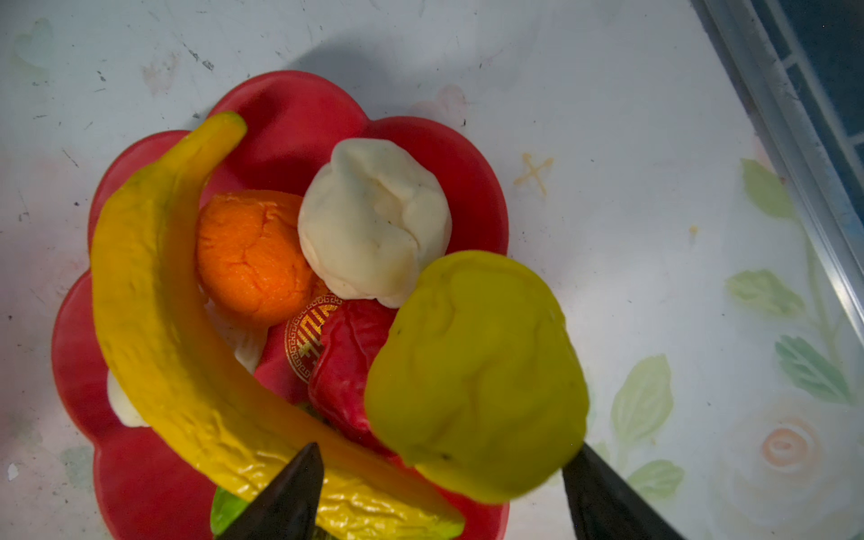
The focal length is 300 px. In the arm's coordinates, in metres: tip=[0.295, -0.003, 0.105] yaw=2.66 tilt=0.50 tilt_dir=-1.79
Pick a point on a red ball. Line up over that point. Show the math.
Red ball: pixel (345, 369)
Where the gripper would land: (457, 370)
Error right in the image ≈ -0.043 m
Error up in the image ≈ 0.016 m
Image right, in the arm's axes = (cos(yaw), sin(yaw)) = (cos(2.66), sin(2.66)) = (-0.886, 0.463)
Image up, in the arm's axes = (-sin(yaw), cos(yaw)) = (-0.463, -0.886)
Move = error right × image right + error up × image up = -0.043 × (-0.886, 0.463) + 0.016 × (-0.463, -0.886) = (0.031, -0.034) m
Target = tip + move = (0.295, -0.003) + (0.031, -0.034) = (0.326, -0.037) m
Length of the move = √(0.031² + (-0.034)²) = 0.046 m
Lined up to begin with (within 0.02 m)? 0.046 ≥ 0.02, so no
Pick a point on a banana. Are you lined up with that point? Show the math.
Banana: pixel (154, 304)
Where the gripper would land: (457, 370)
Error right in the image ≈ -0.109 m
Error up in the image ≈ 0.044 m
Image right, in the arm's axes = (cos(yaw), sin(yaw)) = (cos(2.66), sin(2.66)) = (-0.886, 0.463)
Image up, in the arm's axes = (-sin(yaw), cos(yaw)) = (-0.463, -0.886)
Move = error right × image right + error up × image up = -0.109 × (-0.886, 0.463) + 0.044 × (-0.463, -0.886) = (0.076, -0.089) m
Target = tip + move = (0.295, -0.003) + (0.076, -0.089) = (0.371, -0.092) m
Length of the move = √(0.076² + (-0.089)²) = 0.117 m
Lined up (within 0.02 m)? 0.117 ≥ 0.02, so no
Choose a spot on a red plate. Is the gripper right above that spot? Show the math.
Red plate: pixel (289, 126)
Where the gripper would land: (457, 370)
Error right in the image ≈ -0.082 m
Error up in the image ≈ 0.126 m
Image right, in the arm's axes = (cos(yaw), sin(yaw)) = (cos(2.66), sin(2.66)) = (-0.886, 0.463)
Image up, in the arm's axes = (-sin(yaw), cos(yaw)) = (-0.463, -0.886)
Move = error right × image right + error up × image up = -0.082 × (-0.886, 0.463) + 0.126 × (-0.463, -0.886) = (0.014, -0.150) m
Target = tip + move = (0.295, -0.003) + (0.014, -0.150) = (0.309, -0.153) m
Length of the move = √(0.014² + (-0.150)²) = 0.151 m
Lined up (within 0.02 m)? 0.151 ≥ 0.02, so no
